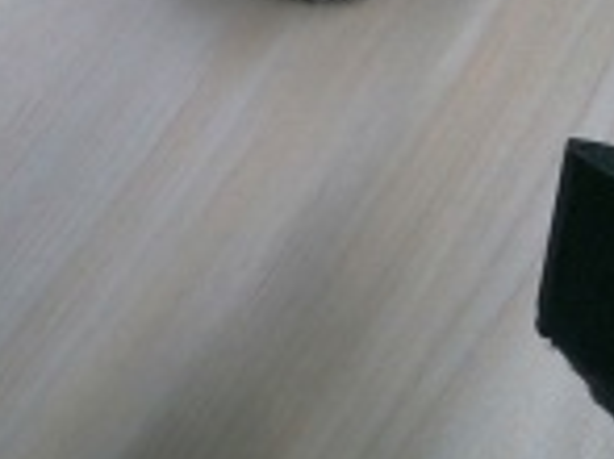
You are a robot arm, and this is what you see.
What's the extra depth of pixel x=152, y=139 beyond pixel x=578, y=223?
Approximately 65 millimeters.
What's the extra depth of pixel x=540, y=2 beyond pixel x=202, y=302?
Approximately 24 millimeters.
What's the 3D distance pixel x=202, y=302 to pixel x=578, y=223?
Straight line: 75 millimeters.
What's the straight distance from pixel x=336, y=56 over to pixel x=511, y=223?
43 millimeters
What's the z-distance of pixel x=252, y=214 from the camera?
Depth: 162 millimeters.
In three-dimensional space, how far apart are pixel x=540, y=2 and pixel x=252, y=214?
Close to 70 millimeters.
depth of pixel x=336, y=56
Roughly 172 millimeters from the viewpoint.
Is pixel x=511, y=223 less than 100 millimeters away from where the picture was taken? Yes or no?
no
